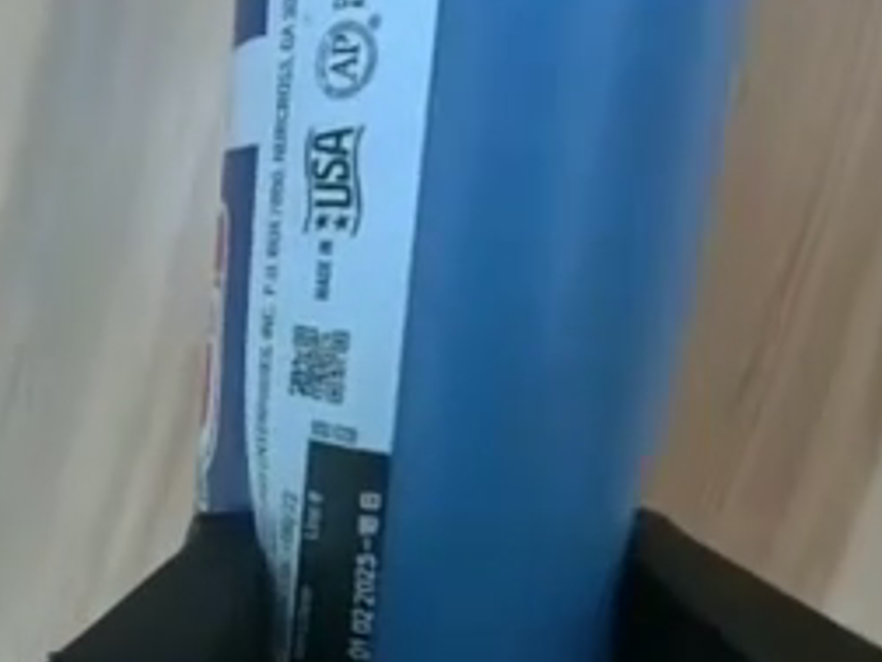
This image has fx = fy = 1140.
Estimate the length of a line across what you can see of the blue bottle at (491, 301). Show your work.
Actual size ≈ 3.7 cm
Edge pixels: (226, 278), (683, 318)
Apparent size = √((683 - 226)² + (318 - 278)²) = 459 px
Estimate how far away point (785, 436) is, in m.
0.151
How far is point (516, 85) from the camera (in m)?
0.083
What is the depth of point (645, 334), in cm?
8.9
